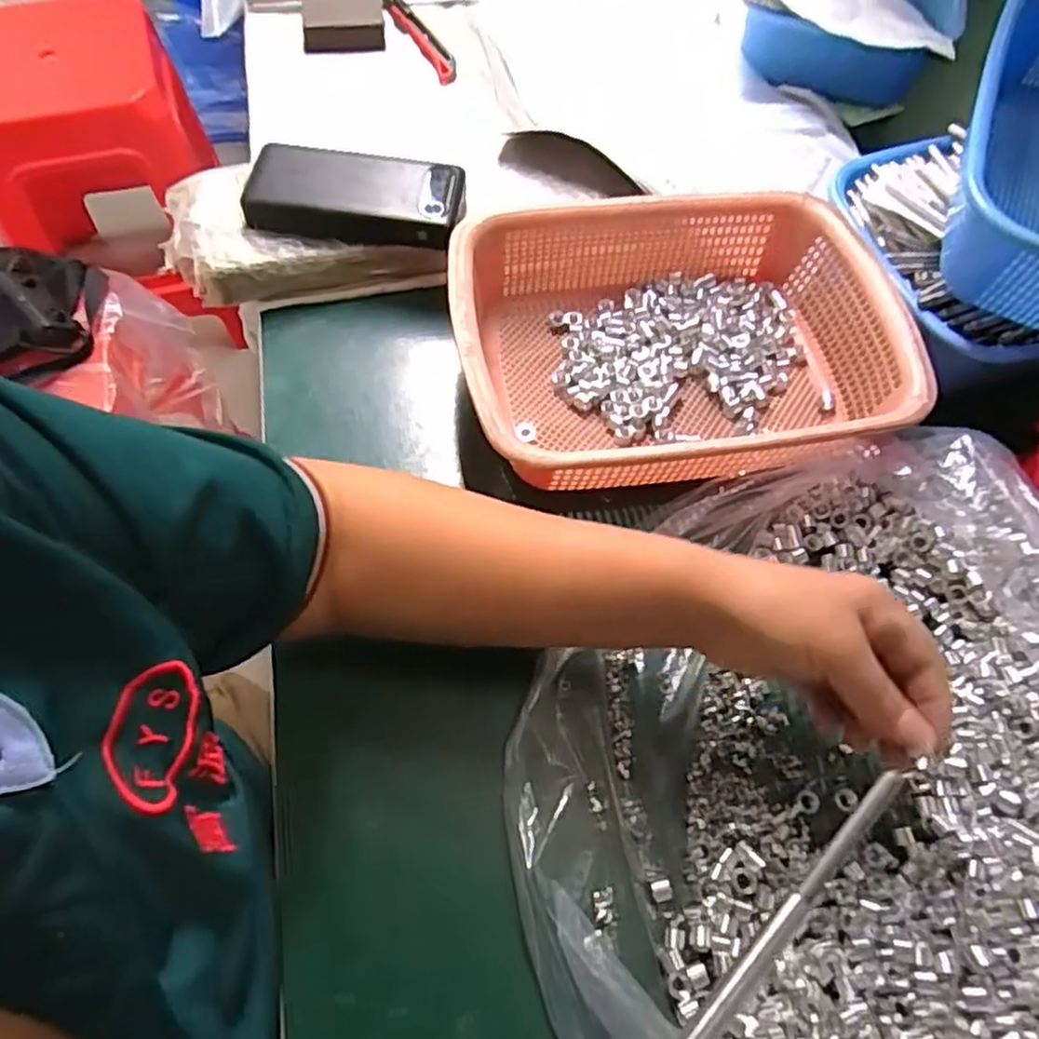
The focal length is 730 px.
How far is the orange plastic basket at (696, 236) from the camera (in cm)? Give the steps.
Endpoints: (460, 361), (913, 319)
True size ≈ 31.2 cm
Size in the image = √((913 - 460)² + (361 - 319)²) = 455 px
Depth = focal length · true size / size in the image = 730 · 31.2 / 455 = 50.1 cm
